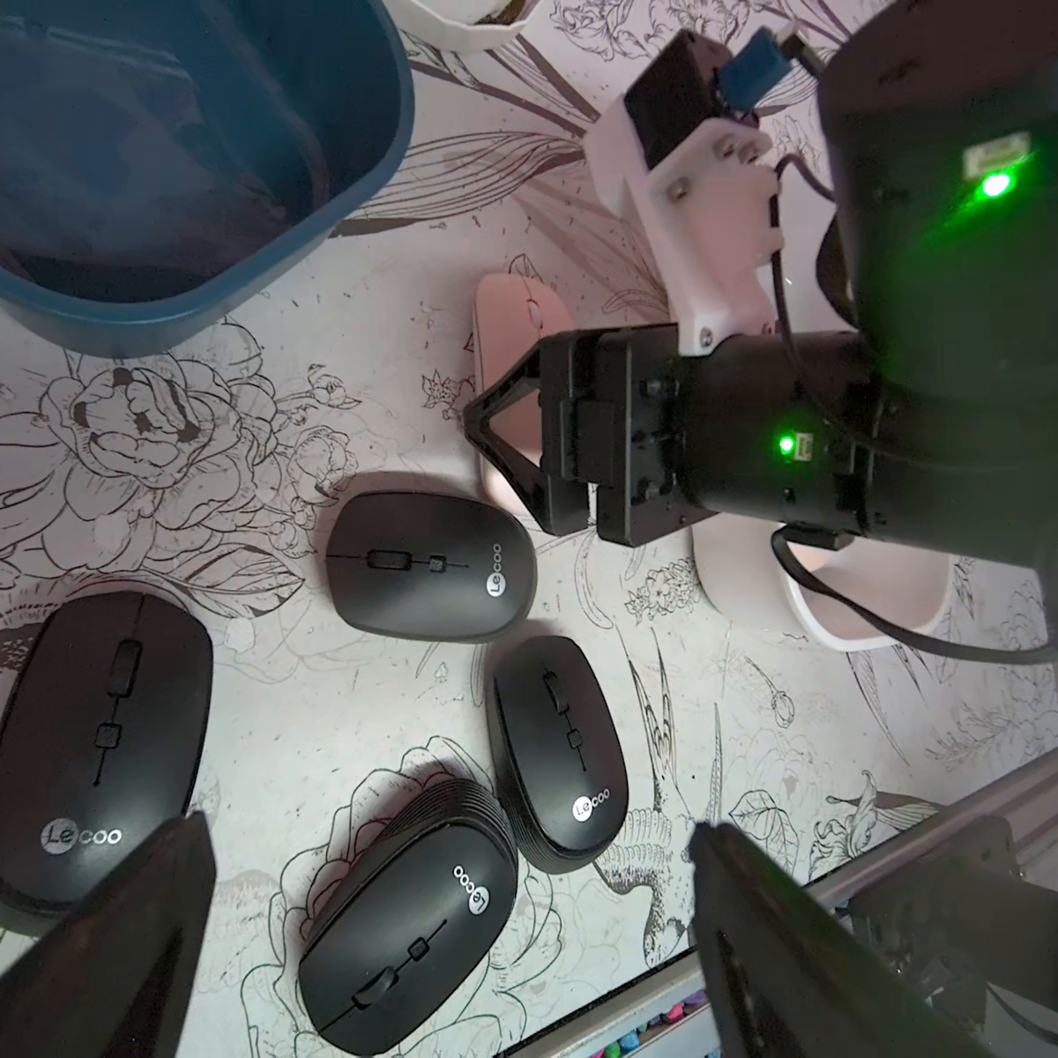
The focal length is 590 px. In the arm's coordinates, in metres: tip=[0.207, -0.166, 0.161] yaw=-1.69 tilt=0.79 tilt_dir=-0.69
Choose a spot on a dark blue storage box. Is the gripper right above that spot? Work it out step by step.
Dark blue storage box: pixel (121, 152)
Going straight down, the gripper lands at: (265, 723)
Offset right in the image: about -0.066 m
Offset up in the image: about 0.203 m
Image right, in the arm's axes = (cos(yaw), sin(yaw)) = (cos(-1.69), sin(-1.69)) = (-0.119, -0.993)
Image up, in the arm's axes = (-sin(yaw), cos(yaw)) = (0.993, -0.119)
Move = offset right * image right + offset up * image up = -0.066 * (-0.119, -0.993) + 0.203 * (0.993, -0.119) = (0.209, 0.041) m
Target = tip + move = (0.207, -0.166) + (0.209, 0.041) = (0.416, -0.125) m
Length of the move = sqrt(0.209^2 + 0.041^2) = 0.213 m
Lined up (within 0.02 m)? 0.213 >= 0.02, so no
